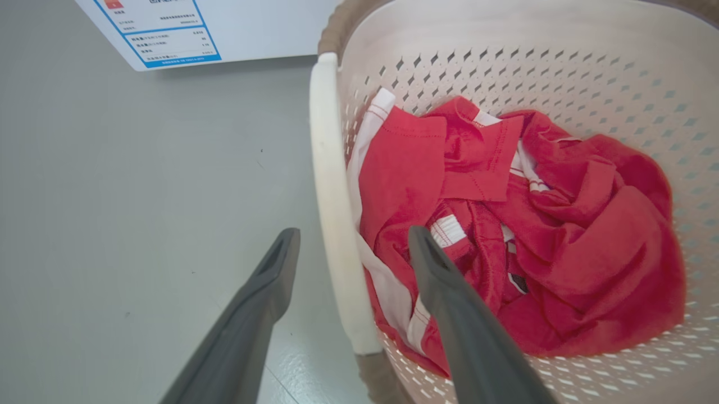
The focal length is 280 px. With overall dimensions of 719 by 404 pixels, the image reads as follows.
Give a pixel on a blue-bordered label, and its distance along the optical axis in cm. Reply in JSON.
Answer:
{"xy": [168, 34], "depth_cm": 20.9}

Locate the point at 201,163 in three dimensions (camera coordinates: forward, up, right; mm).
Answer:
(225, 43, -129)

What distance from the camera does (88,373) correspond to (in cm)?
18.2

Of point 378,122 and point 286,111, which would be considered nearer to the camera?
point 378,122

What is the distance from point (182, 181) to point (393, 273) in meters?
0.182

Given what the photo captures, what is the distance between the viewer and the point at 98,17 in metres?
0.185

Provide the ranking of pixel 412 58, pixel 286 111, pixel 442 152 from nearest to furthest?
pixel 412 58, pixel 442 152, pixel 286 111

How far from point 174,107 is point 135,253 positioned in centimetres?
12.5

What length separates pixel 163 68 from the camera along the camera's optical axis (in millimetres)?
235

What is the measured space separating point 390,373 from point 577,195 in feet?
0.689

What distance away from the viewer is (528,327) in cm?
20.0

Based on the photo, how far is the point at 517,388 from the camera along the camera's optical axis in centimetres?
5.4

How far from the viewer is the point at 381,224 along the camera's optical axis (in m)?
0.200

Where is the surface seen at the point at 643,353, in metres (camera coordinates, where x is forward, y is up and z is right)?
(0.161, -0.085, 0.177)

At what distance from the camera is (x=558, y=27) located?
6.82 inches

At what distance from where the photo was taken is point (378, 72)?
6.62 inches

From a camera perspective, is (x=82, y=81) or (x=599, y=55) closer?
(x=599, y=55)

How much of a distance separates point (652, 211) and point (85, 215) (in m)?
0.428
